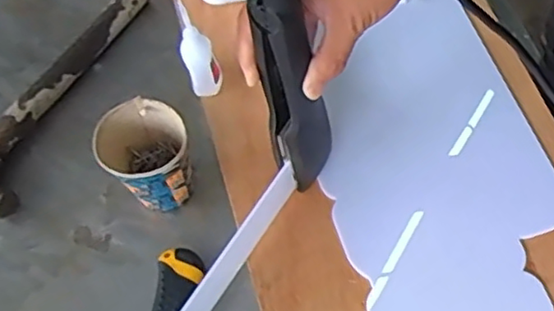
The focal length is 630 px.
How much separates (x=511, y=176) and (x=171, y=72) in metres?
0.380

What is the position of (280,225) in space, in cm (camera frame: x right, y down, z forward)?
(0.4, 6.5, 58.4)

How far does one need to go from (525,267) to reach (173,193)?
0.328 meters

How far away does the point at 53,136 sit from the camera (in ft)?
2.193

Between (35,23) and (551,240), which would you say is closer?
(551,240)

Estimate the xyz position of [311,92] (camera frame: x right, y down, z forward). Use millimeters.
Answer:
(25, -45, 451)

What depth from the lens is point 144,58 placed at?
28.52 inches

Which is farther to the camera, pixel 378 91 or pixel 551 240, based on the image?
pixel 378 91

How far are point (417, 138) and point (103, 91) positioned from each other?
33.8 cm

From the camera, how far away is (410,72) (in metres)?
0.643

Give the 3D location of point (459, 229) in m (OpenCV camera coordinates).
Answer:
(0.169, 0.069, 0.566)

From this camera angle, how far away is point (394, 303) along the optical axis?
21.11 inches

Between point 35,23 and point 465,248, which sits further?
point 35,23

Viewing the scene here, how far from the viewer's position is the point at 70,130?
673 mm

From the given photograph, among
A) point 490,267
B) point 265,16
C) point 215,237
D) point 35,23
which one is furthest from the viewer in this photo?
point 35,23

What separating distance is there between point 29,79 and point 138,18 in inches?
5.27

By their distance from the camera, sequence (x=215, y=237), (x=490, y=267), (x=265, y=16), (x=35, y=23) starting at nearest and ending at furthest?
(x=265, y=16)
(x=490, y=267)
(x=215, y=237)
(x=35, y=23)

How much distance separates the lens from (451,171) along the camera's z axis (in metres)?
0.596

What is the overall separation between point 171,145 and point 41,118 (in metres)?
0.149

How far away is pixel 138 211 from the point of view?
2.049 feet

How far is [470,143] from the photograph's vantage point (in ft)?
1.991

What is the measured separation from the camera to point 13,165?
65.1 centimetres

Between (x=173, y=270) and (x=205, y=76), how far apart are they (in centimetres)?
19.4
